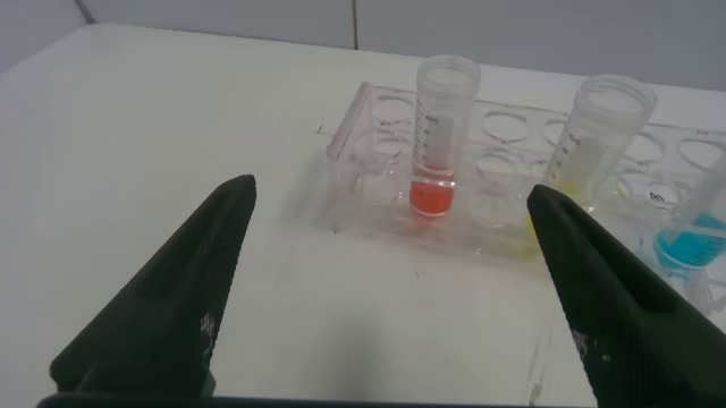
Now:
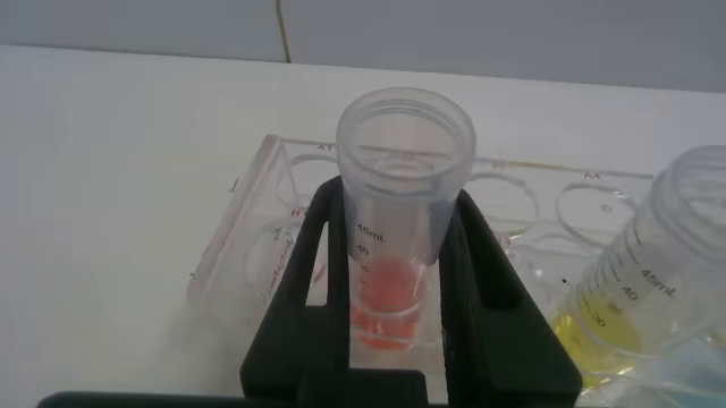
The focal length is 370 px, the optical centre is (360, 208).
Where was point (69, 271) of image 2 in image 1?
[210, 175]
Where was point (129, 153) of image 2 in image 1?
[242, 105]
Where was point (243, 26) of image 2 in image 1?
[325, 20]
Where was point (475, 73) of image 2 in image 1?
[502, 64]
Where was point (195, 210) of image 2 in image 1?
[293, 143]
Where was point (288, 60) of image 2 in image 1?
[356, 47]
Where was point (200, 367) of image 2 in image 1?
[304, 232]
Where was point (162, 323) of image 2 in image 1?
[277, 207]
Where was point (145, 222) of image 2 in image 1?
[259, 149]
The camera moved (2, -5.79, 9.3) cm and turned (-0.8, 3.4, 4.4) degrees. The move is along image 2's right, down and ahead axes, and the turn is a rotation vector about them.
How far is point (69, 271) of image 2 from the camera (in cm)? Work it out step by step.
Match in image 1: (210, 175)
Lens distortion: small
With the camera's turn undone = (210, 175) rotated by (0.8, -3.4, -4.4) degrees = (181, 182)
Disparity in x = 181 - 69 = 112 px
Pixels from centre = 181 - 360 = -179 px
Depth = (focal length * move right - pixels from centre * move ahead) / disparity = (370 * 2 - (-179) * 9.3) / 112 = (740 - (-1664.7)) / 112 = 2404.7 / 112 = 21.5 cm
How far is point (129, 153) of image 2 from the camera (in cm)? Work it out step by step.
Match in image 1: (242, 105)
Lens distortion: small
With the camera's turn undone = (242, 105) rotated by (0.8, -3.4, -4.4) degrees = (209, 108)
Disparity in x = 209 - 129 = 80 px
Pixels from centre = 209 - 360 = -151 px
Depth = (focal length * move right - pixels from centre * move ahead) / disparity = (370 * 2 - (-151) * 9.3) / 80 = (740 - (-1404.3)) / 80 = 2144.3 / 80 = 26.8 cm
